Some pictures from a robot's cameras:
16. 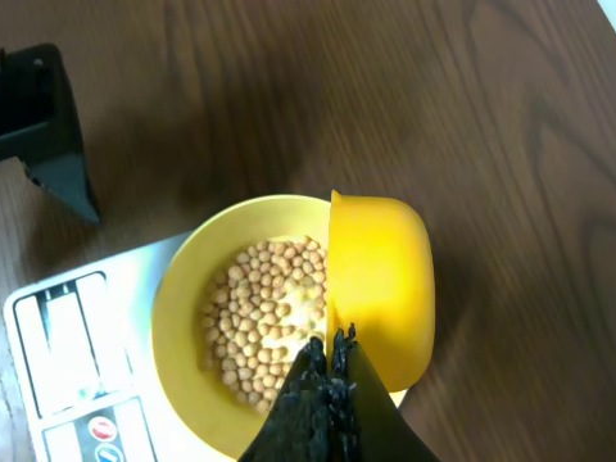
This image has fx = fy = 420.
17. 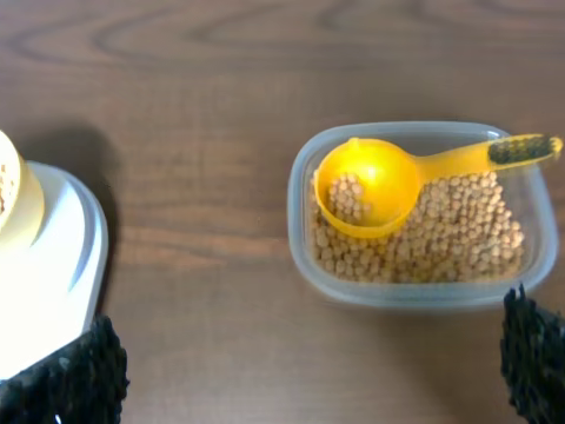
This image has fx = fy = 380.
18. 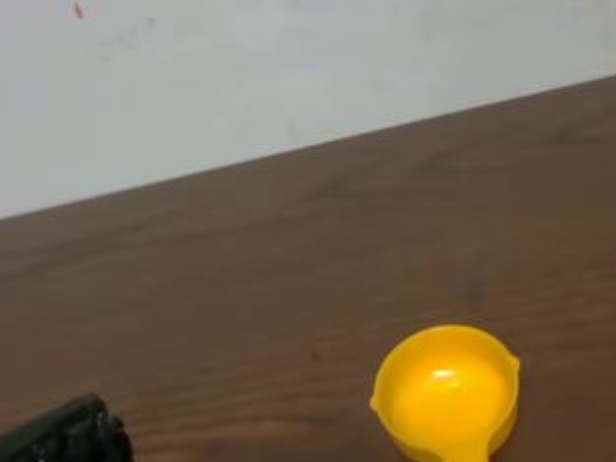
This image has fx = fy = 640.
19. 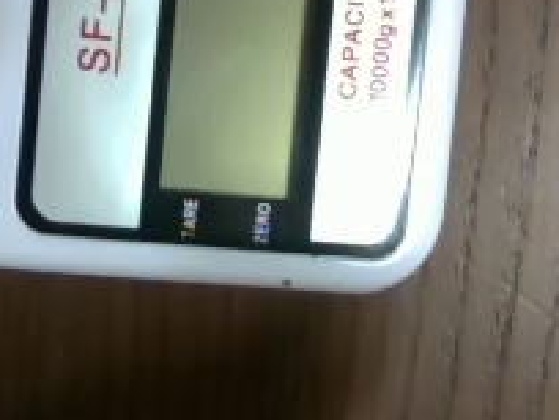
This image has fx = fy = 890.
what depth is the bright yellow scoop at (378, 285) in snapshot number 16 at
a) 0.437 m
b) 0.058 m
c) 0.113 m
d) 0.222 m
c
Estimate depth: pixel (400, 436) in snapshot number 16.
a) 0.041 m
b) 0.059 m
b
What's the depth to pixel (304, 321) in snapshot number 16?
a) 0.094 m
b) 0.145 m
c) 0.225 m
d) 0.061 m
c
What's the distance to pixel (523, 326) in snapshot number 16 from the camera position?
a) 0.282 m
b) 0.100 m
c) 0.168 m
a
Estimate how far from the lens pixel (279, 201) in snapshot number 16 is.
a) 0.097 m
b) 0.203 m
b
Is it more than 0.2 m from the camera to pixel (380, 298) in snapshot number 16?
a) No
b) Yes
a
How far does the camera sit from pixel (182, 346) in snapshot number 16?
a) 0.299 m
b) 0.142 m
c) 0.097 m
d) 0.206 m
d
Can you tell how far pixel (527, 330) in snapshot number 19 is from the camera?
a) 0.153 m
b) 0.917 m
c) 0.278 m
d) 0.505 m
a
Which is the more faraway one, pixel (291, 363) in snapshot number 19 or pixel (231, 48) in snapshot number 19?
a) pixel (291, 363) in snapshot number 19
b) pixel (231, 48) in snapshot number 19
a
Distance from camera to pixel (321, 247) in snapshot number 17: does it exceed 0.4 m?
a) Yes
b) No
b
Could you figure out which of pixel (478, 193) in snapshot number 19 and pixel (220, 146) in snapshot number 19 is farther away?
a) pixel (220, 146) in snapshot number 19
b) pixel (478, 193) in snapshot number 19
b
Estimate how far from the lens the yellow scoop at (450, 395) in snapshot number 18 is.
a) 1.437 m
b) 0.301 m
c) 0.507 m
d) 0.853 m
b
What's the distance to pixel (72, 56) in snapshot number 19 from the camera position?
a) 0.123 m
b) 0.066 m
a
